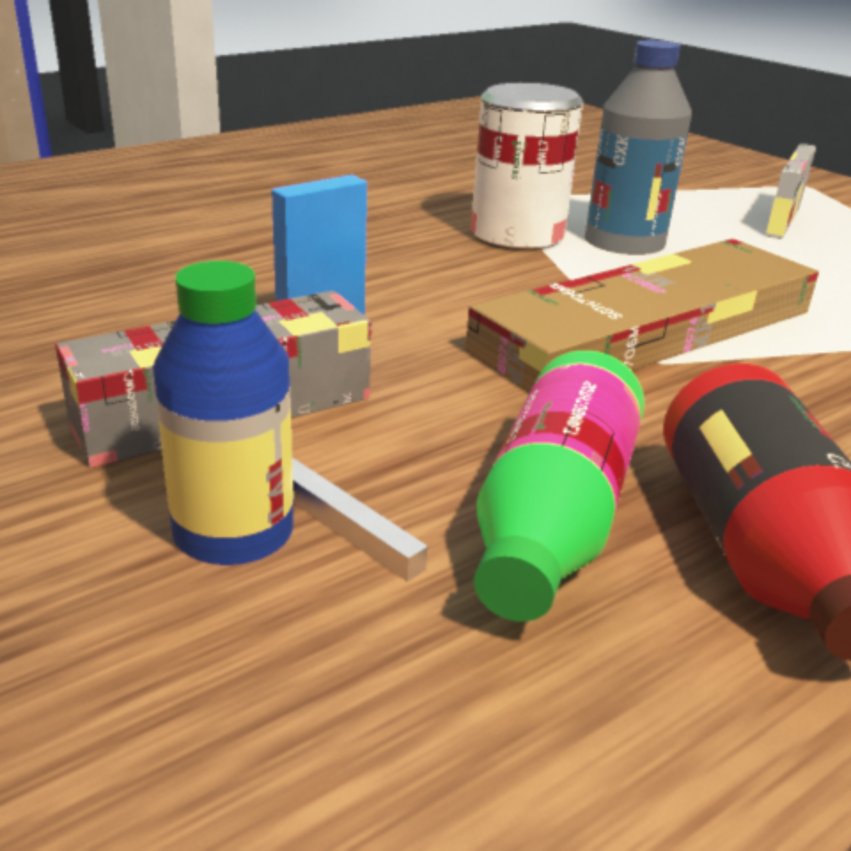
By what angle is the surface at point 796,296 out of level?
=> 90°
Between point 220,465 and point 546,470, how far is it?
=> 0.13 metres
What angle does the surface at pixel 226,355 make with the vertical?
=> 31°
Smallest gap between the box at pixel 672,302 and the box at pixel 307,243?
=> 0.07 metres
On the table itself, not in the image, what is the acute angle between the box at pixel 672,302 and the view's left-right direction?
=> 35°
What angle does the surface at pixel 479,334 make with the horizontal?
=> 90°
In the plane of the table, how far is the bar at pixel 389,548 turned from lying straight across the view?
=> 44°
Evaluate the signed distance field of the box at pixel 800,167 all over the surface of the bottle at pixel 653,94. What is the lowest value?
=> 0.09 metres
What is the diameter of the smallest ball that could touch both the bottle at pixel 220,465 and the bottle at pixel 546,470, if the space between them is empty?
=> 0.08 metres
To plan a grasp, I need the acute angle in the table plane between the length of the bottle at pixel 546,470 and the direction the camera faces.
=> 17°
